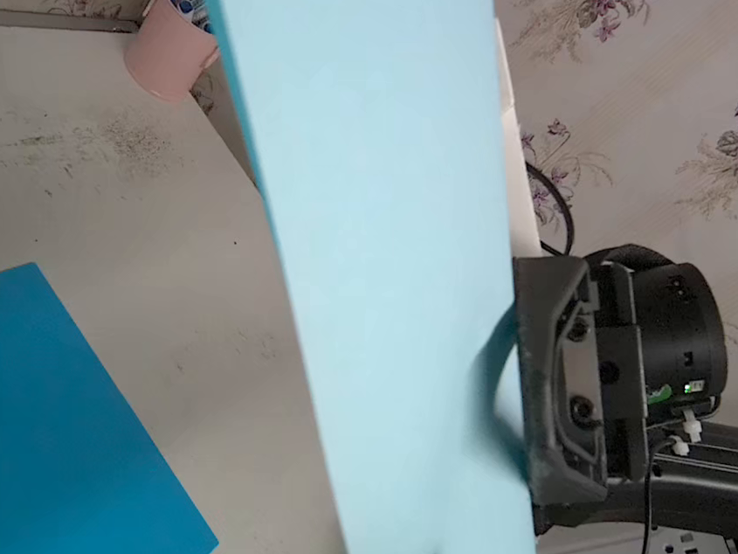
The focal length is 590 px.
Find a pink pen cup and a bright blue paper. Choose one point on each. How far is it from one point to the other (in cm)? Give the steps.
Pink pen cup: at (170, 51), depth ≈ 76.4 cm
Bright blue paper: at (19, 521), depth ≈ 43.5 cm
Offset across the image ≈ 44.1 cm
Depth offset = 76.4 - 43.5 = 32.9 cm
Total distance = sqrt(offset across the image^2 + depth offset^2) = sqrt(44.1^2 + 32.9^2) = 55.0 cm
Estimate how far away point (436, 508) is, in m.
0.096
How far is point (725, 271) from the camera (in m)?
0.650
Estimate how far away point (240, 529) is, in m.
0.553
